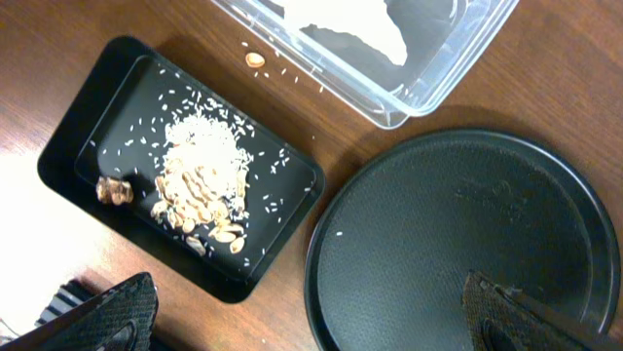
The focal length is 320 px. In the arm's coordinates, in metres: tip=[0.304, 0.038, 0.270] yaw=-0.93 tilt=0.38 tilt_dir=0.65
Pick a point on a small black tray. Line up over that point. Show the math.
Small black tray: pixel (132, 76)
Where the gripper would land: (312, 187)
Gap right in the picture ≈ -0.209 m
Gap up in the picture ≈ 0.126 m
Picture right, in the arm's axes = (cos(yaw), sin(yaw)) = (cos(-0.93), sin(-0.93)) = (0.598, -0.802)
Picture up, in the arm's axes = (-sin(yaw), cos(yaw)) = (0.802, 0.598)
Move = gap right · picture right + gap up · picture up = -0.209 · (0.598, -0.802) + 0.126 · (0.802, 0.598) = (-0.024, 0.243) m
Target = tip + move = (0.304, 0.038) + (-0.024, 0.243) = (0.280, 0.281) m
Length of the move = √((-0.024)² + 0.243²) = 0.244 m
Lined up to begin with (within 0.02 m)? 0.244 ≥ 0.02, so no
